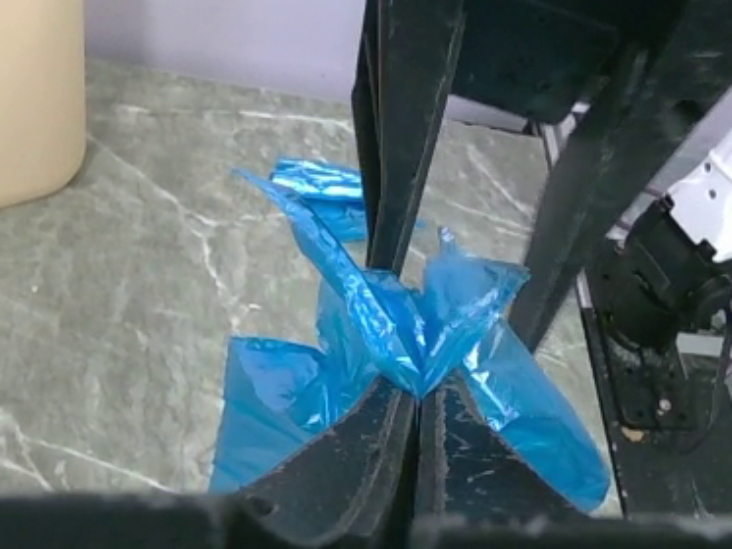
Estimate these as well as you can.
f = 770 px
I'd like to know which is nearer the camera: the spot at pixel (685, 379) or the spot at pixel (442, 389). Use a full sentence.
In this photo, of the spot at pixel (685, 379) and the spot at pixel (442, 389), the one closer to the camera is the spot at pixel (442, 389).
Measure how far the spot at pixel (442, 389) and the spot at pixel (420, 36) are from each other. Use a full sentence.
The segment joining the spot at pixel (442, 389) and the spot at pixel (420, 36) has a length of 7.6 cm.
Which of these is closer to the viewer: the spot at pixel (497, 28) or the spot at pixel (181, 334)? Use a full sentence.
Between the spot at pixel (497, 28) and the spot at pixel (181, 334), the one that comes first in depth is the spot at pixel (497, 28).
